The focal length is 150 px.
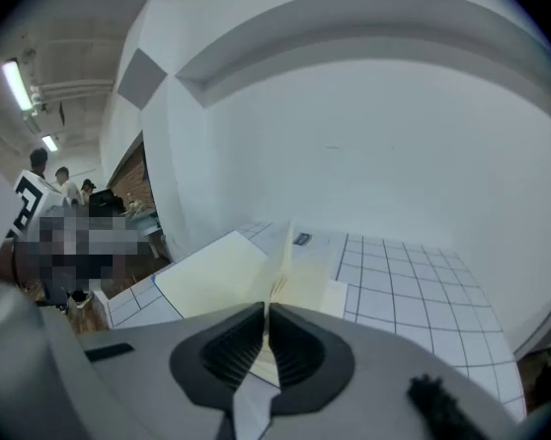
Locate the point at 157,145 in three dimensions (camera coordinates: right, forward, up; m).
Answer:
(-0.575, 0.576, 0.379)

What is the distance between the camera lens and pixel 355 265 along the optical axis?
32.9cm

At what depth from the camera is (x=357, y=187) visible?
0.429 m

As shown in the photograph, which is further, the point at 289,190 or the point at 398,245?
the point at 289,190

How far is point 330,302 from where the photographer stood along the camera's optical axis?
23.0 centimetres

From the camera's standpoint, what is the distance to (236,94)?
50.2 centimetres

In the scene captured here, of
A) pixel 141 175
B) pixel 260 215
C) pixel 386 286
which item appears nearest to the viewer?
pixel 386 286

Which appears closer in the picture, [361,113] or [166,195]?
[361,113]

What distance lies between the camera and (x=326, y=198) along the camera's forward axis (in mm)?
489

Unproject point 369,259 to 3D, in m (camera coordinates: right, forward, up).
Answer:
(0.245, 0.344, -0.100)

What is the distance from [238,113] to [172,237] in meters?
0.746

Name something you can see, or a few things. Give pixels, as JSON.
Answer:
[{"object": "upright leaf", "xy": [287, 252]}]

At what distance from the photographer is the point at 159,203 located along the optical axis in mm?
735

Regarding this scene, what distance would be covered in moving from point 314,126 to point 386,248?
1.410ft

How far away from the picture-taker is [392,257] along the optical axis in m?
0.339

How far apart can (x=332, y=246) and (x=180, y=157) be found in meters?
0.689

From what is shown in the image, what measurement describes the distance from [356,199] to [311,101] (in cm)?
34.3

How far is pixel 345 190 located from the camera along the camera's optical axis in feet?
1.482
